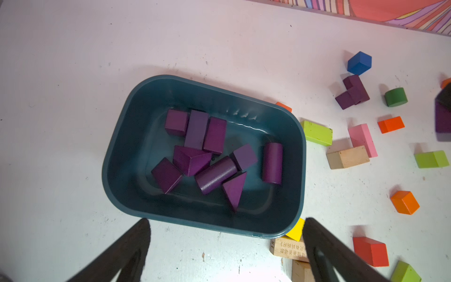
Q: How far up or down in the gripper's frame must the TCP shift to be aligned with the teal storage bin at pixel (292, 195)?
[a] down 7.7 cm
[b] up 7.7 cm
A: a
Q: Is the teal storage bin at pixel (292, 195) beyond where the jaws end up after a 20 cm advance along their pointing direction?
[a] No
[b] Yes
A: a
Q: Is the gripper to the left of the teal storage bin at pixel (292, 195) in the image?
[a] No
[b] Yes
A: b
